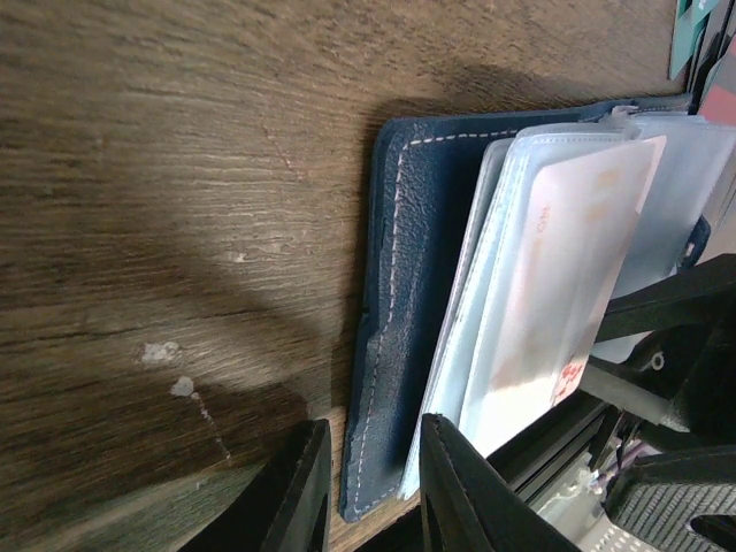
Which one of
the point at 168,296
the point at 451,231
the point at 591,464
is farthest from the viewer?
the point at 591,464

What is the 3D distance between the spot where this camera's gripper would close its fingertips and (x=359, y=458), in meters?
0.010

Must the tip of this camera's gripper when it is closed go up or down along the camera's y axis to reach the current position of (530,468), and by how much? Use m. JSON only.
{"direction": "down", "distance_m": 0.071}

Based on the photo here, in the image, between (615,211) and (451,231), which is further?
(615,211)

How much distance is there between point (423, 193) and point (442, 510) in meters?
0.052

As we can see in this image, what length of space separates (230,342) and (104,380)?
18mm

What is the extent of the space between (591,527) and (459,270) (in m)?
0.741

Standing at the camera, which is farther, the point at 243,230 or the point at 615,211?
the point at 615,211

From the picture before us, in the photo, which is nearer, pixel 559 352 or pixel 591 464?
pixel 559 352

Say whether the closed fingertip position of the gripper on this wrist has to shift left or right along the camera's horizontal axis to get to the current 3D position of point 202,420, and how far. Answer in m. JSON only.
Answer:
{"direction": "left", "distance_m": 0.028}

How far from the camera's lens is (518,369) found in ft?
0.371

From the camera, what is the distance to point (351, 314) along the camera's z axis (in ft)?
0.288

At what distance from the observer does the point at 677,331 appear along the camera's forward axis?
0.163 m

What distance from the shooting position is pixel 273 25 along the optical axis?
0.054 metres

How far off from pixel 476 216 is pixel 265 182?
1.47 inches

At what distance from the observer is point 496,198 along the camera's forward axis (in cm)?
7.9

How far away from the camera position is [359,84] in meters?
0.067

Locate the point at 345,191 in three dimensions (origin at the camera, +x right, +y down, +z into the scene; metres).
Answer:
(-0.004, -0.014, 0.073)

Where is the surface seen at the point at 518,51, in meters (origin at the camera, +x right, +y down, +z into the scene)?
(0.029, -0.045, 0.088)

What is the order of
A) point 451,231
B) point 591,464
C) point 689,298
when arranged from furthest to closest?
point 591,464, point 689,298, point 451,231

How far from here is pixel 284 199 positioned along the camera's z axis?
0.217 feet

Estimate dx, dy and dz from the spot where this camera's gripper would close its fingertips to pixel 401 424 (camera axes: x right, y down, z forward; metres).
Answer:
(0.006, -0.001, 0.010)

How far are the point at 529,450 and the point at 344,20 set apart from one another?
254 millimetres

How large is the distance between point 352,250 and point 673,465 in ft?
0.270

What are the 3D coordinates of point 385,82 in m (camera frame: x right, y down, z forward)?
(0.002, -0.031, 0.070)

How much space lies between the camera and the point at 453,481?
0.065m

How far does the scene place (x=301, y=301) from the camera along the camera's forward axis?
77 mm
